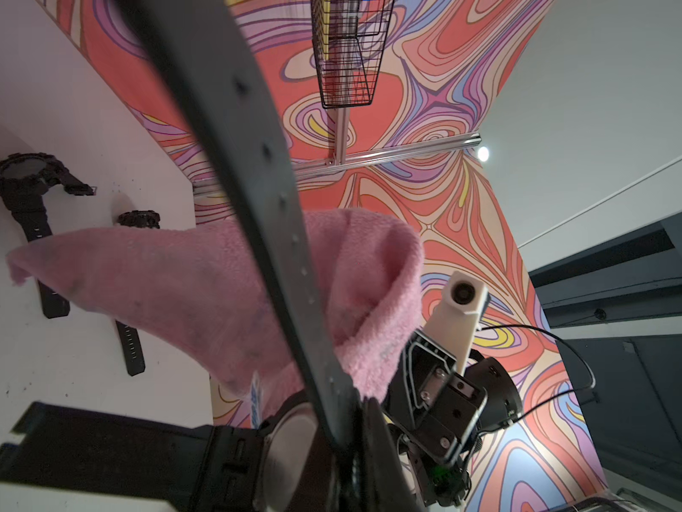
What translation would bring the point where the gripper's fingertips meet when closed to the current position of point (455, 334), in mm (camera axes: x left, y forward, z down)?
(-106, 171, 19)

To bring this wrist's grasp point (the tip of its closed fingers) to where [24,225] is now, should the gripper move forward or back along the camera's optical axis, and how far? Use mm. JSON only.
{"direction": "forward", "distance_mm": 203}

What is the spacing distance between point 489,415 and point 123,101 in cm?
79.1

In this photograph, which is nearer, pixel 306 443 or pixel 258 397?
pixel 306 443

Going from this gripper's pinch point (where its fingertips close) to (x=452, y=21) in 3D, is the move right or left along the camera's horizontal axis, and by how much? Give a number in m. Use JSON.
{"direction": "right", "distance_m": 0.239}

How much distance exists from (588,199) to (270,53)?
6.583ft

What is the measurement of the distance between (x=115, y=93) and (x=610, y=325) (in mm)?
2564

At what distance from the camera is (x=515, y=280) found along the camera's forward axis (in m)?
0.843

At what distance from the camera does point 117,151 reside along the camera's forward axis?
50.1 cm

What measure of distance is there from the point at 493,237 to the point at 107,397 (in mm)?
953

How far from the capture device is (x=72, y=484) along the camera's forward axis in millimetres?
101

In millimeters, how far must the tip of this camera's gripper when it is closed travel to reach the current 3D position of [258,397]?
81

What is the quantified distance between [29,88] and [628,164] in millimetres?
2196

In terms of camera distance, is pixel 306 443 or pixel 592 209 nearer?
pixel 306 443

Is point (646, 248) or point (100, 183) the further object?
point (646, 248)

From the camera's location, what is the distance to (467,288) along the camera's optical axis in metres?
0.269

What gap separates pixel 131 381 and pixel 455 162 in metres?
1.000

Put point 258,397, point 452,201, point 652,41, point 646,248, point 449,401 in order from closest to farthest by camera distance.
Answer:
point 258,397 < point 449,401 < point 452,201 < point 652,41 < point 646,248

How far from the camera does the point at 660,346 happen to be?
2120mm

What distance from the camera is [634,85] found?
131.7cm

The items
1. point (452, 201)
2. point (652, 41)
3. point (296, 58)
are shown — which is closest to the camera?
point (296, 58)

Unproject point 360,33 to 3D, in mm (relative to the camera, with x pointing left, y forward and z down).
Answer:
(-38, 539, -396)

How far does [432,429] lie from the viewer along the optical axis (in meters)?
0.223

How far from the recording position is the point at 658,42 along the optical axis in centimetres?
119.9

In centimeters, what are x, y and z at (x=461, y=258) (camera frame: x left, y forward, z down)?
(-36.7, 85.7, 0.8)

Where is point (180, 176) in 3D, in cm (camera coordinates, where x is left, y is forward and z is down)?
(41.2, 74.3, -19.1)

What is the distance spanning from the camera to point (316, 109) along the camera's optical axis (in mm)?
729
